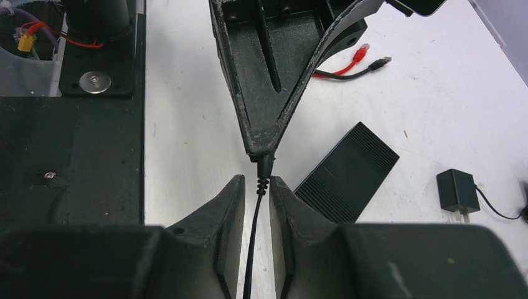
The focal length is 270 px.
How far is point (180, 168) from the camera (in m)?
0.278
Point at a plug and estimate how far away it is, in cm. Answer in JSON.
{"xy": [457, 192], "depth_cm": 32.9}
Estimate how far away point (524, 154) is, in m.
0.436
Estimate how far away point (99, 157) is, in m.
0.261
